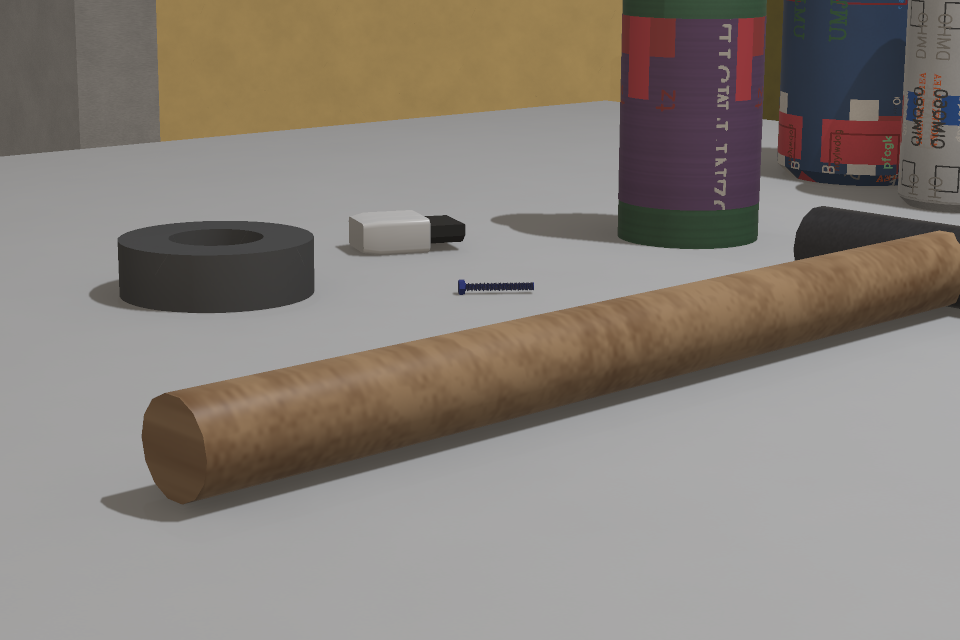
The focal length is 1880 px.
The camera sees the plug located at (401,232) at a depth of 704 mm.
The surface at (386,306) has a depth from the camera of 618 mm.
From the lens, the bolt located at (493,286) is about 637 mm away.
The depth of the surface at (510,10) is 3532 mm.
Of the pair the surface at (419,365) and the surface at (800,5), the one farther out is the surface at (800,5).
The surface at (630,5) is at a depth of 717 mm.
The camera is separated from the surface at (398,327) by 588 mm.
